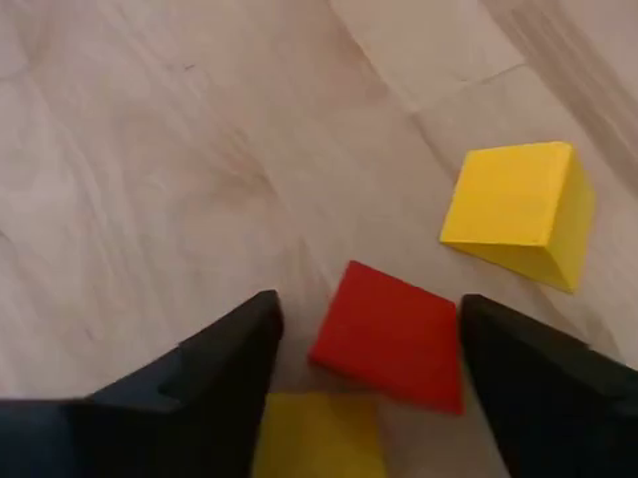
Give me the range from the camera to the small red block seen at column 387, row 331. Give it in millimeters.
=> Estimated at 100 mm.
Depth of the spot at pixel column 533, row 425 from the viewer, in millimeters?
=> It's about 75 mm away.
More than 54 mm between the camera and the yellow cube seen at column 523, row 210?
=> Yes
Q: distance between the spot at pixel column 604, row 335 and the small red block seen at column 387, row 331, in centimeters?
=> My estimate is 5.8 cm.
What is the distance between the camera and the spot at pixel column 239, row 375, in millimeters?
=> Somewhere near 71 mm.
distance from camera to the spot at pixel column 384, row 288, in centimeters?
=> Roughly 10.5 cm.
